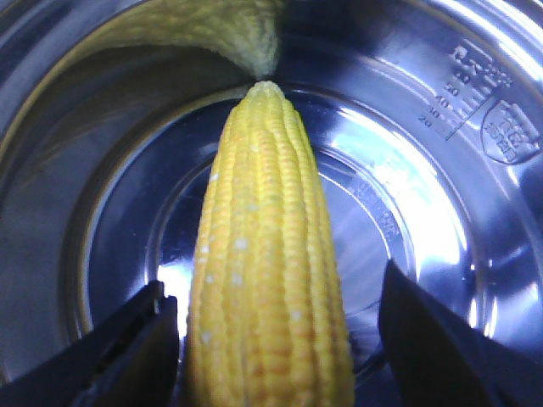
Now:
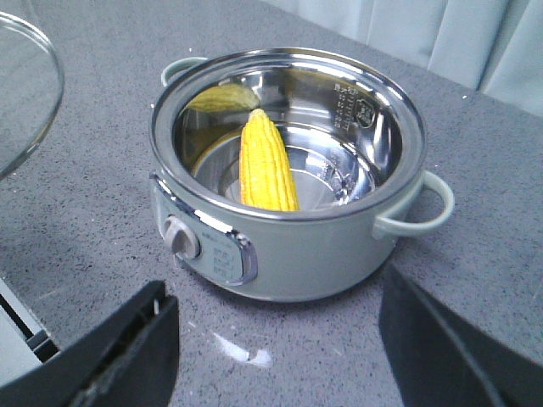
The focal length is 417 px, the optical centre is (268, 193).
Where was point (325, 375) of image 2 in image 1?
out of view
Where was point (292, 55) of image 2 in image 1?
out of view
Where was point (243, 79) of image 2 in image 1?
out of view
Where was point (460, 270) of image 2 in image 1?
out of view
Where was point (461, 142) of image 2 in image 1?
out of view
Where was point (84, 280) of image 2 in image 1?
out of view
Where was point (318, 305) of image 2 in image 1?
out of view
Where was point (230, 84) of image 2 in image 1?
out of view
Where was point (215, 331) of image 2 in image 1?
out of view
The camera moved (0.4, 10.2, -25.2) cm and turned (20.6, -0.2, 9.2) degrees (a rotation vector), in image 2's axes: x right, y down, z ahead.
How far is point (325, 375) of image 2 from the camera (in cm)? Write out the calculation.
In image 1: out of view, so can't triangulate
Depth ≈ 35.1 cm
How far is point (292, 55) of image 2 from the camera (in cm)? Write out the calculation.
In image 1: out of view, so can't triangulate
Depth ≈ 43.5 cm
